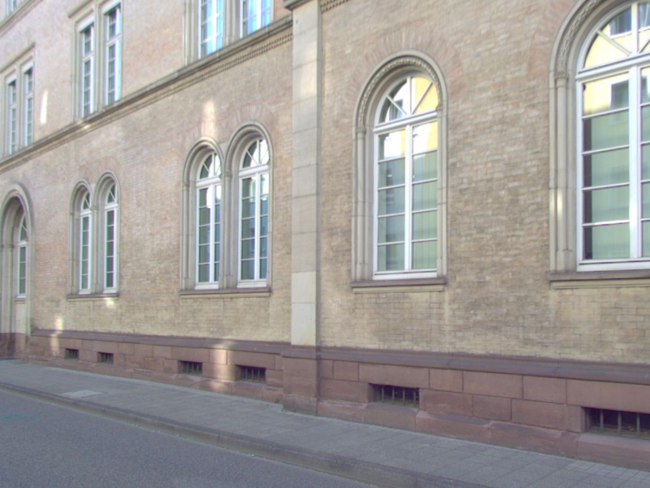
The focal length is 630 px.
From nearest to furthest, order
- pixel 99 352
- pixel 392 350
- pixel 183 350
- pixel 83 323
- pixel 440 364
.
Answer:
pixel 440 364 → pixel 392 350 → pixel 183 350 → pixel 99 352 → pixel 83 323

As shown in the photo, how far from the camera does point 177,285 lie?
12.2 metres

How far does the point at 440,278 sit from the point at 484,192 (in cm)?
109

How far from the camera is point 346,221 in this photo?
861 centimetres

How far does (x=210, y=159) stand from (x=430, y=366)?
6.84m

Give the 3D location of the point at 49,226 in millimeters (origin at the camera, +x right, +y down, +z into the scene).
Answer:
(-7326, -419, 17101)

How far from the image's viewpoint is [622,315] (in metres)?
5.84

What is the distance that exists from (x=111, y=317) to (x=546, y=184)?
10.7 meters

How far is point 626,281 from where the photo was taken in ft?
19.1

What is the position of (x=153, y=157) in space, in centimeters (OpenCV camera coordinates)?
(-350, -170, 1316)

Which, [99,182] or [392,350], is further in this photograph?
[99,182]

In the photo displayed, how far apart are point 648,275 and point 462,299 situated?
207cm

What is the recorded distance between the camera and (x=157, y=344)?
1235 cm

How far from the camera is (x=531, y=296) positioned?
6.52 metres

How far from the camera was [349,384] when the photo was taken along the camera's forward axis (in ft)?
26.9

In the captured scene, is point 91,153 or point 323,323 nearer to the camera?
point 323,323

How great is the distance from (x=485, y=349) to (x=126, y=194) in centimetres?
960

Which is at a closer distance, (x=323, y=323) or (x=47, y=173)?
(x=323, y=323)

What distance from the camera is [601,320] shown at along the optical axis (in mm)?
5982

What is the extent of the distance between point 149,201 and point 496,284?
851 centimetres

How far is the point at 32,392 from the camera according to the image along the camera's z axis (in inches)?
465

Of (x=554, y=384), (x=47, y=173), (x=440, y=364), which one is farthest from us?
(x=47, y=173)

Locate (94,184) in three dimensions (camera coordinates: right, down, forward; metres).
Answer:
(-5.41, -1.35, 15.13)
